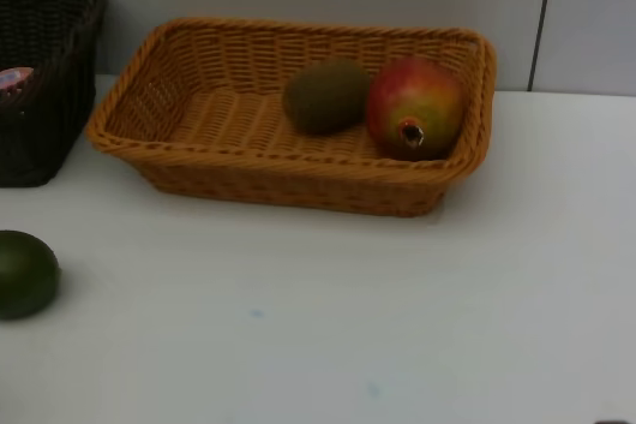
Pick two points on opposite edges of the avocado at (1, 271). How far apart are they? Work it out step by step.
Physical size: about 6.1 cm
Endpoints: (1, 231), (1, 320)
Apparent size = 320 - 231 = 89 px
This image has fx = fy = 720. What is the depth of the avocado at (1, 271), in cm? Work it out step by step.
Depth = focal length * physical size / apparent size = 720 * 6.1 / 89 = 49.3 cm
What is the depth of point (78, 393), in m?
0.468
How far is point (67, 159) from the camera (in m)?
0.645
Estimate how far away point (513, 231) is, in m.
0.536
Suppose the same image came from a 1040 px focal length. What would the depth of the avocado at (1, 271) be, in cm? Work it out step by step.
Depth = focal length * physical size / apparent size = 1040 * 6.1 / 89 = 71.3 cm
